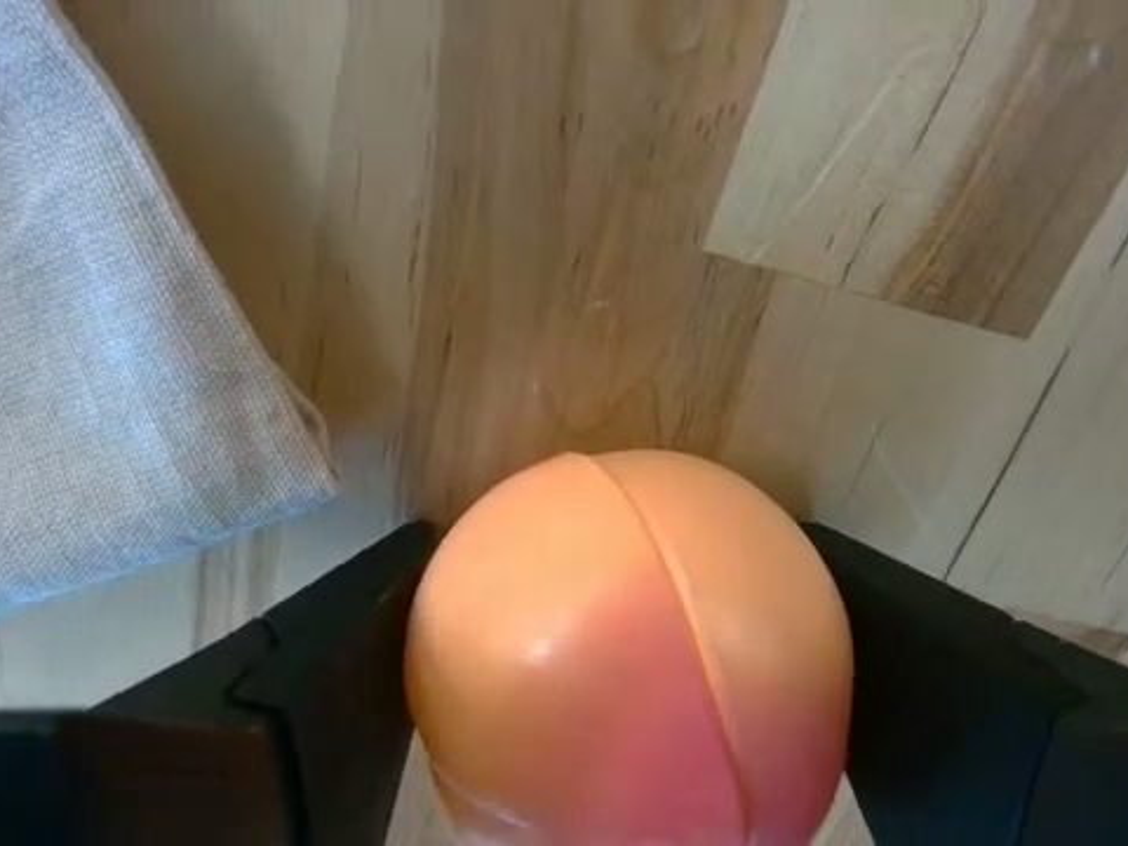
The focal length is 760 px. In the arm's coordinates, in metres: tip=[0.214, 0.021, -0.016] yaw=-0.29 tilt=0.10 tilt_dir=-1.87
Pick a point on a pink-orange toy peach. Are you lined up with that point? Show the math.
Pink-orange toy peach: pixel (628, 647)
Going straight down, the gripper lands at: (628, 566)
Gap right in the image ≈ -0.003 m
Gap up in the image ≈ 0.014 m, after correcting for the viewing angle (in raw pixels, the point is below the landing spot)
Image right, in the arm's axes = (cos(yaw), sin(yaw)) = (cos(-0.29), sin(-0.29)) = (0.958, -0.286)
Image up, in the arm's axes = (-sin(yaw), cos(yaw)) = (0.286, 0.958)
Move = gap right × image right + gap up × image up = -0.003 × (0.958, -0.286) + 0.014 × (0.286, 0.958) = (0.001, 0.014) m
Target = tip + move = (0.214, 0.021) + (0.001, 0.014) = (0.215, 0.035) m
Length of the move = √(0.001² + 0.014²) = 0.014 m
Lined up (within 0.02 m)? 0.014 < 0.02, so yes
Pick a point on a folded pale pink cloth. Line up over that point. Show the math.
Folded pale pink cloth: pixel (12, 330)
Going straight down, the gripper lands at: (628, 566)
Gap right in the image ≈ -0.075 m
Gap up in the image ≈ 0.037 m
Image right, in the arm's axes = (cos(yaw), sin(yaw)) = (cos(-0.29), sin(-0.29)) = (0.958, -0.286)
Image up, in the arm's axes = (-sin(yaw), cos(yaw)) = (0.286, 0.958)
Move = gap right × image right + gap up × image up = -0.075 × (0.958, -0.286) + 0.037 × (0.286, 0.958) = (-0.061, 0.057) m
Target = tip + move = (0.214, 0.021) + (-0.061, 0.057) = (0.153, 0.078) m
Length of the move = √((-0.061)² + 0.057²) = 0.083 m
Already lined up (within 0.02 m)? 0.083 ≥ 0.02, so no
